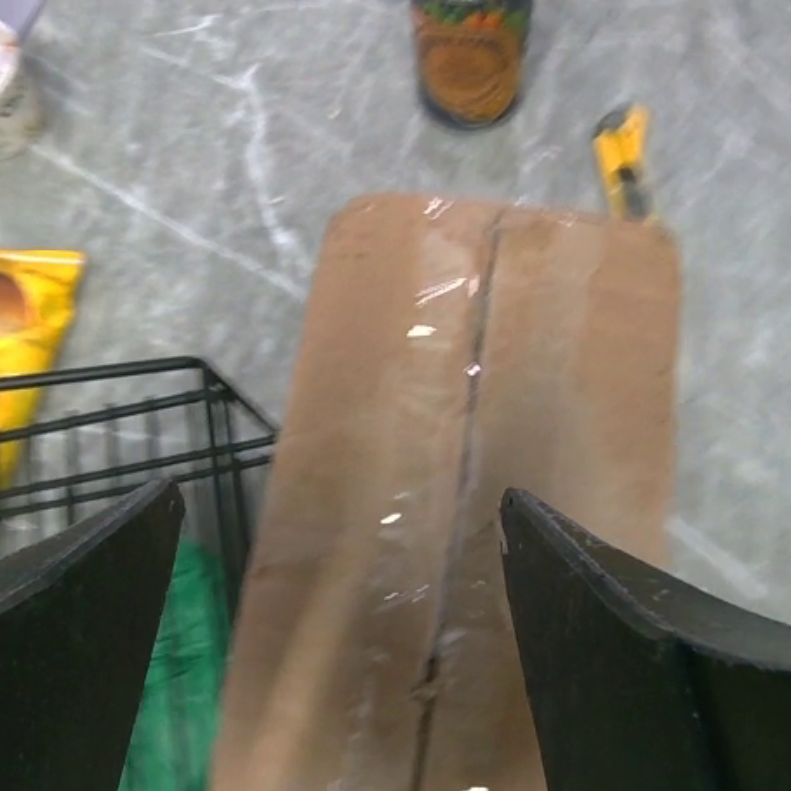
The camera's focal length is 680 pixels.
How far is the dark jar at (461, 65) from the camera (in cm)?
41.1
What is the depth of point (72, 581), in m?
0.10
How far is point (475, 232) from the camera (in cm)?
18.8
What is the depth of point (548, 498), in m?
0.17
